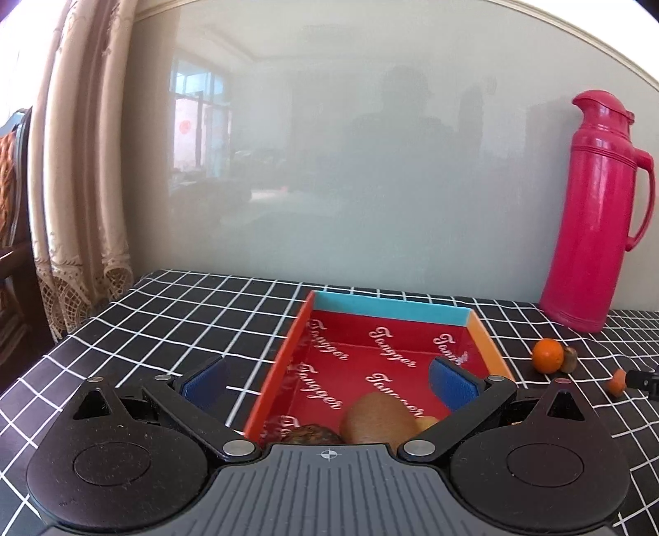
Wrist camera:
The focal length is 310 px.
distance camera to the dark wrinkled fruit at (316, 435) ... 0.17 m
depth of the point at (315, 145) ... 0.45 m
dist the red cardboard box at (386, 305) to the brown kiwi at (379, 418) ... 0.15 m
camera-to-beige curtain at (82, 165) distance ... 0.39 m
